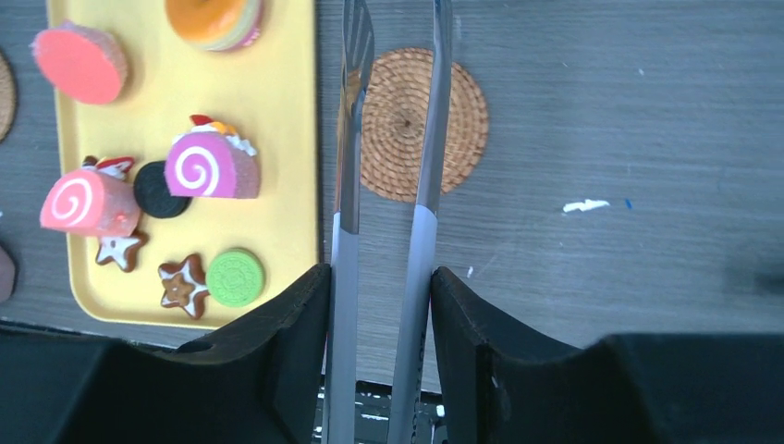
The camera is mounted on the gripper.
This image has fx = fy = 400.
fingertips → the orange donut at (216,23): 0.23 m
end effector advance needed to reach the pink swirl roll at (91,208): 0.12 m
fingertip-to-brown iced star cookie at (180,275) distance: 0.23 m
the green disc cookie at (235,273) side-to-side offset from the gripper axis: 0.11 m to the left
